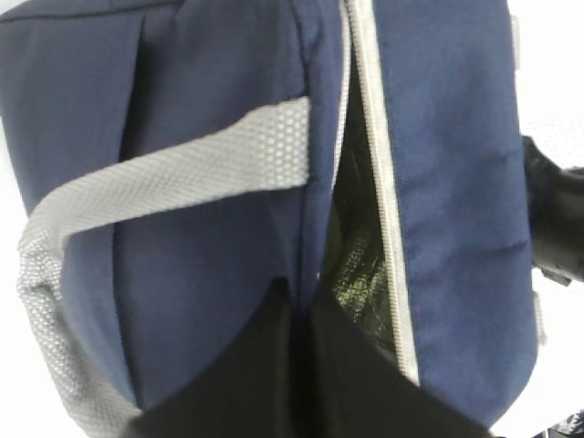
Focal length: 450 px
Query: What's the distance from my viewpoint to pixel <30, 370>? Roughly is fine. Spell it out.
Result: Twenty-nine centimetres.
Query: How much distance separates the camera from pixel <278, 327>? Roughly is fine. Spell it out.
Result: Nine centimetres.
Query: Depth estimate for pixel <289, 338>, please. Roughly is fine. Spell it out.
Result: Nine centimetres.
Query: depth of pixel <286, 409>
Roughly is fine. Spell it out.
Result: Six centimetres.
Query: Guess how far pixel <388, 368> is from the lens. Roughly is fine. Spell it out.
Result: Eight centimetres.
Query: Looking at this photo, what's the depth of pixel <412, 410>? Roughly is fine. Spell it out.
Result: Six centimetres.
